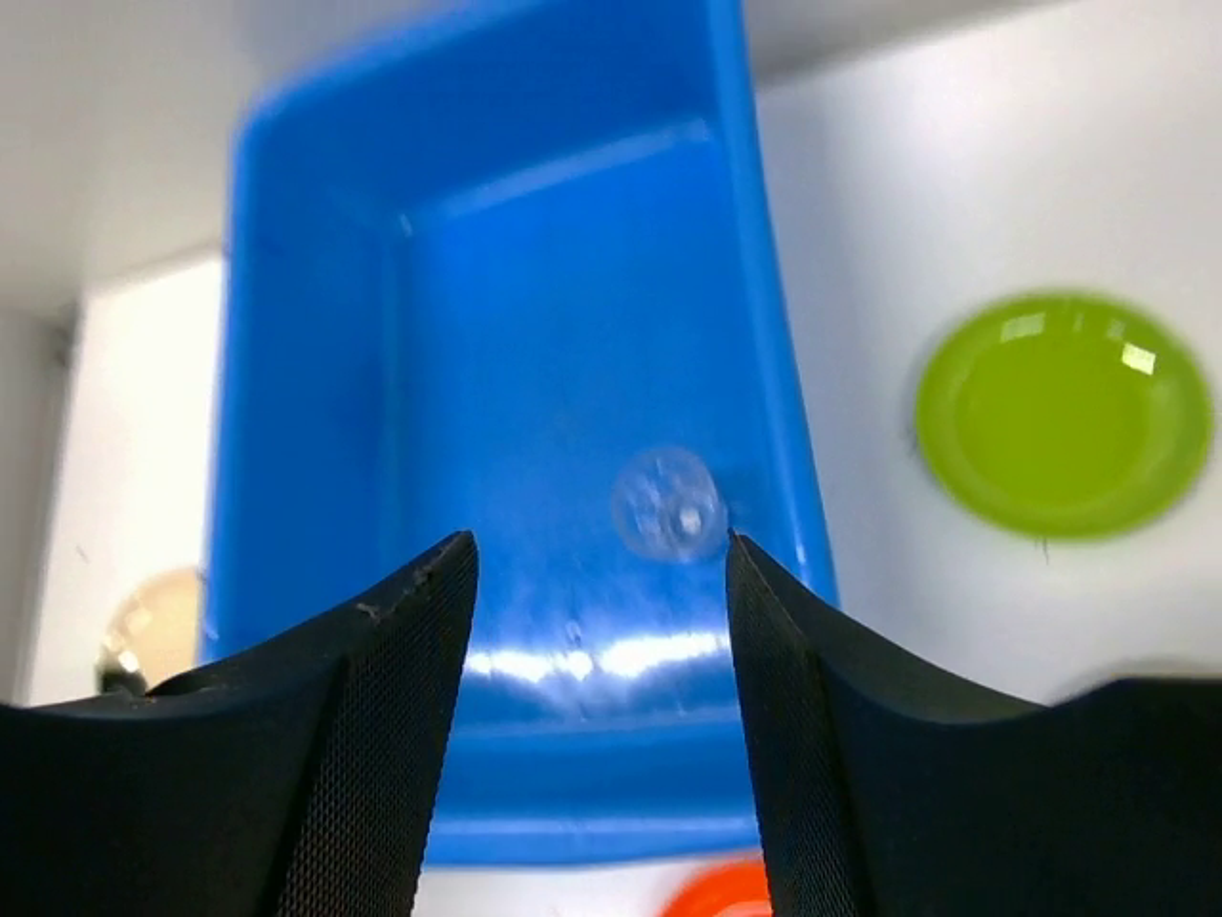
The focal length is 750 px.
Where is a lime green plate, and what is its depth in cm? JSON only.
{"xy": [1066, 415], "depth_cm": 43.5}
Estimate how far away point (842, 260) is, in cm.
51.4
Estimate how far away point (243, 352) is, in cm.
50.0
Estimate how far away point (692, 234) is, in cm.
55.6
